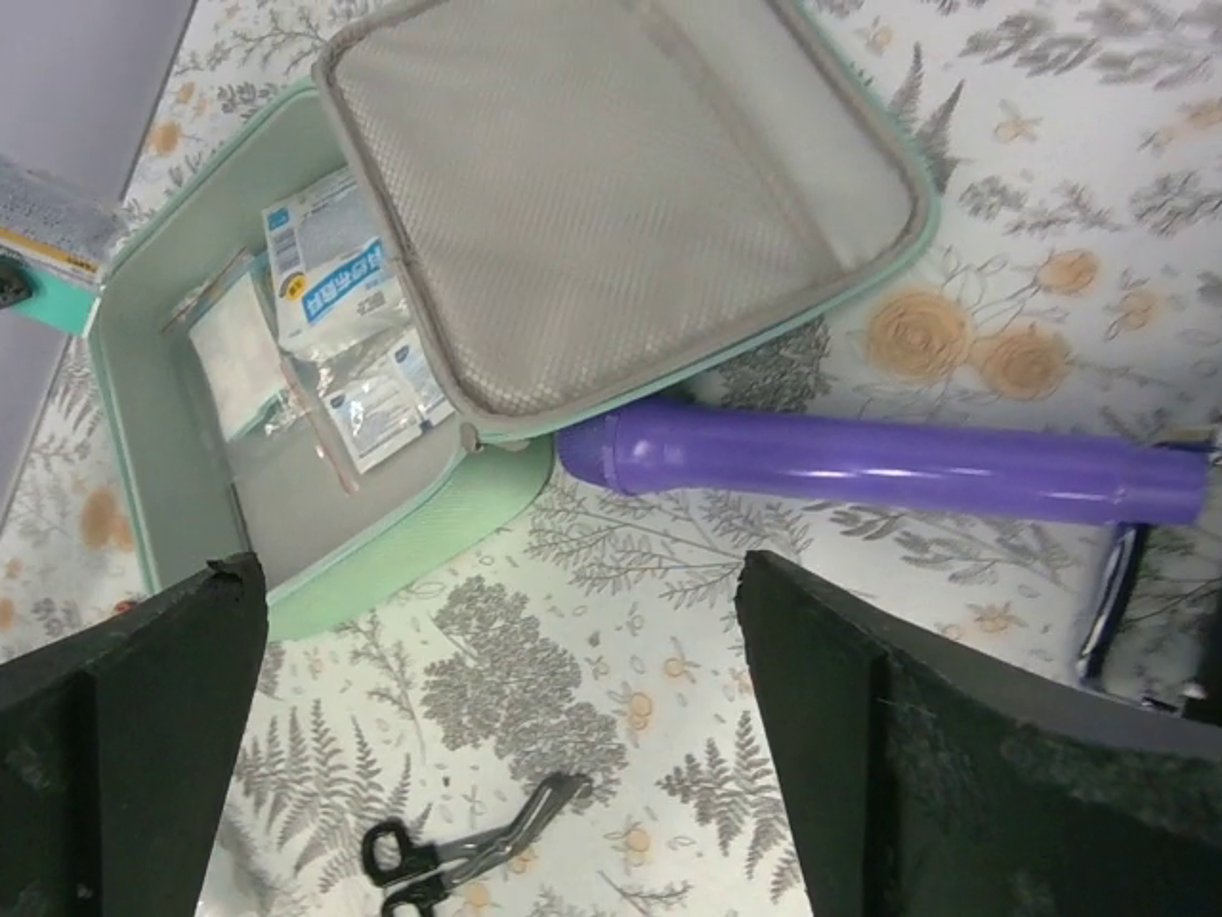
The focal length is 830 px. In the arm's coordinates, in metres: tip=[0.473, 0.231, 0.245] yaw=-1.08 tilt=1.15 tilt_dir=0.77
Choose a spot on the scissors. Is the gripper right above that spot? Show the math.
Scissors: pixel (400, 860)
Spot straight below the gripper: (812, 601)
Error right in the picture ≈ -0.221 m
Error up in the picture ≈ -0.132 m
Picture right, in the arm's axes = (cos(yaw), sin(yaw)) = (cos(-1.08), sin(-1.08)) = (0.471, -0.882)
Picture up, in the arm's axes = (-sin(yaw), cos(yaw)) = (0.882, 0.471)
Move = error right * picture right + error up * picture up = -0.221 * (0.471, -0.882) + (-0.132) * (0.882, 0.471) = (-0.221, 0.133) m
New position = tip + move = (0.473, 0.231) + (-0.221, 0.133) = (0.252, 0.364) m
Length of the move = sqrt((-0.221)^2 + 0.133^2) = 0.258 m
Lined up (within 0.02 m)? 0.258 >= 0.02, so no
